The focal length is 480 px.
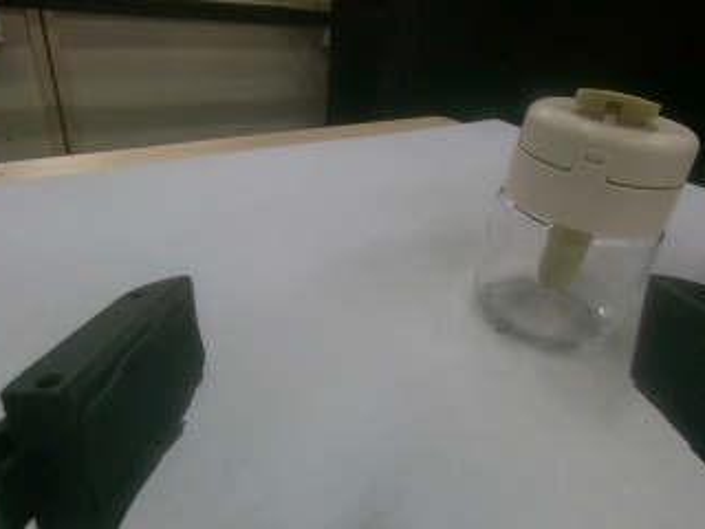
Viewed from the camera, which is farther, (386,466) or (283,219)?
(283,219)

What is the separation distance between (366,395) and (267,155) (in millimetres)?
308

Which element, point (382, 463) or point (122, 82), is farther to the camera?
point (122, 82)

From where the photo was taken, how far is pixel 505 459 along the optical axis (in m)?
0.186

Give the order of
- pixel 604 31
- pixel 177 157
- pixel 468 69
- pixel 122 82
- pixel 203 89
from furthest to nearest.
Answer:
pixel 203 89
pixel 122 82
pixel 468 69
pixel 604 31
pixel 177 157

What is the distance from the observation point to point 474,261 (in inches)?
12.77

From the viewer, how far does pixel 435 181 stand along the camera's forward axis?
0.448 m

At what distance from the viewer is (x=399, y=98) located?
1.301 m

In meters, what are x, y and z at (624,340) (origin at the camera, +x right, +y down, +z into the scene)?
(0.153, 0.043, 0.263)

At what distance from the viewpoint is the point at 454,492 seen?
171mm

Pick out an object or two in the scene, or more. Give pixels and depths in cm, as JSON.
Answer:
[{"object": "jar", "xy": [582, 221], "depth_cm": 22.1}]

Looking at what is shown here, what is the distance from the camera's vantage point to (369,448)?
0.603ft

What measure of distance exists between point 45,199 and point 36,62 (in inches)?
46.80

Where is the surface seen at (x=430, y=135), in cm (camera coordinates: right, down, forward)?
(9.7, -16.0, 59.0)

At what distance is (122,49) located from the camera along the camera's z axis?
1.368 m

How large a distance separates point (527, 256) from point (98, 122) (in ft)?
4.886

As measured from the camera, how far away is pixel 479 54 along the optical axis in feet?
3.293

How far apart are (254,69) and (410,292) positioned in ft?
5.216
